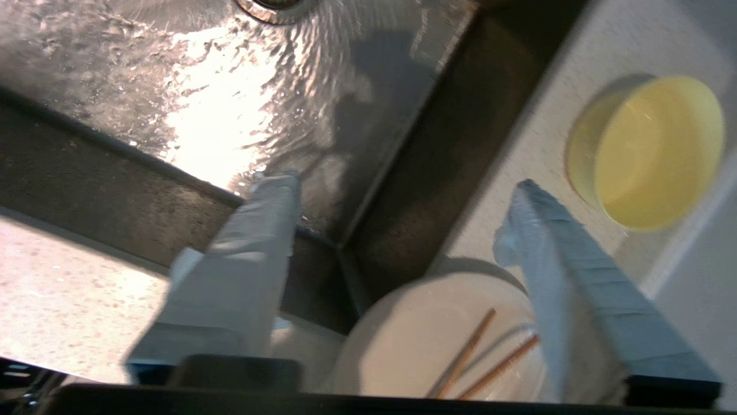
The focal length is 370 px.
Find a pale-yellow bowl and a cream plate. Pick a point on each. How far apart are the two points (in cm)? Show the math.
Pale-yellow bowl: at (651, 149), depth: about 32.3 cm
Cream plate: at (414, 340), depth: about 33.6 cm
Gap across the image: about 26.9 cm
Depth gap = 33.6 - 32.3 = 1.3 cm
Total distance = sqrt(gap across the image^2 + depth gap^2) = sqrt(26.9^2 + 1.3^2) = 26.9 cm
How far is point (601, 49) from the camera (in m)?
0.297
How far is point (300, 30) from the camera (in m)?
0.467
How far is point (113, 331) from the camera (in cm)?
27.5
